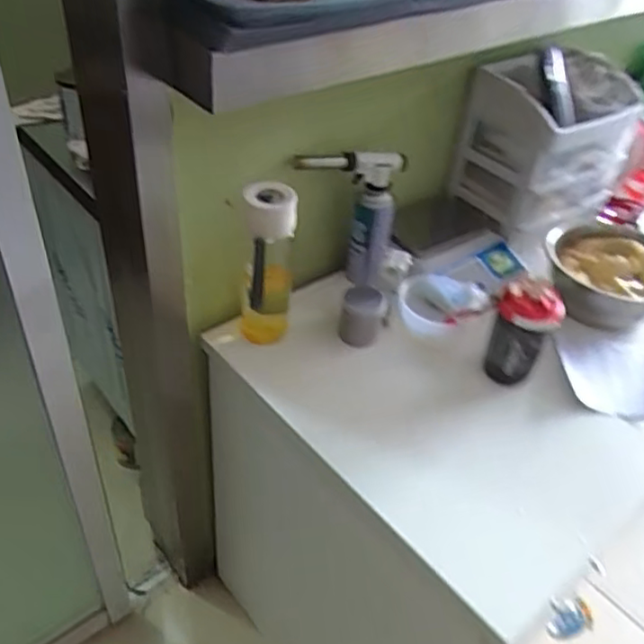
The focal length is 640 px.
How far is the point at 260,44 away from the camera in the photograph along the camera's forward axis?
0.679 meters

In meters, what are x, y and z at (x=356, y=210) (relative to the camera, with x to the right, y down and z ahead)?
(0.058, -0.186, 1.079)

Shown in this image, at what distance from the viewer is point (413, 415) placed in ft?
3.303

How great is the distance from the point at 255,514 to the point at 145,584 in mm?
362

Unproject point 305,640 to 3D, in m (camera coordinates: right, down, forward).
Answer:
(-0.035, 0.669, 1.352)

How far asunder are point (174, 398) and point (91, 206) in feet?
1.319

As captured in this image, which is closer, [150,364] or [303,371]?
[303,371]

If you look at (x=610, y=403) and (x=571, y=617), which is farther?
(x=571, y=617)

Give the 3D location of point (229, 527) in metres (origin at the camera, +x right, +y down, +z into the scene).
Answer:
(-0.199, 0.444, 1.394)

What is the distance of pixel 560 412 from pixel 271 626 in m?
0.817

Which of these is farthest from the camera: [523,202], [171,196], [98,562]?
[98,562]

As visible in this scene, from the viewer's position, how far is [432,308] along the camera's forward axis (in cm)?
108.8

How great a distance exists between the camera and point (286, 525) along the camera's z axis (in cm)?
133.4

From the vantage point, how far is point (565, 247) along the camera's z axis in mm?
1223

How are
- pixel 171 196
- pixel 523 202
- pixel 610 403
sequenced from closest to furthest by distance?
pixel 171 196 < pixel 610 403 < pixel 523 202

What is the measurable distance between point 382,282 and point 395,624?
0.710 m

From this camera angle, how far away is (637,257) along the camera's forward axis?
1.179 meters

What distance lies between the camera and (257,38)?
0.668 m

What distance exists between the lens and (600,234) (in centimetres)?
123.4

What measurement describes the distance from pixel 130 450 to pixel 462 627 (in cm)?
95.0

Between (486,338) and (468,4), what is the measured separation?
48.7 centimetres

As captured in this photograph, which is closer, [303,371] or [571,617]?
[303,371]

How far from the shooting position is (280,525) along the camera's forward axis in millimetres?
1344
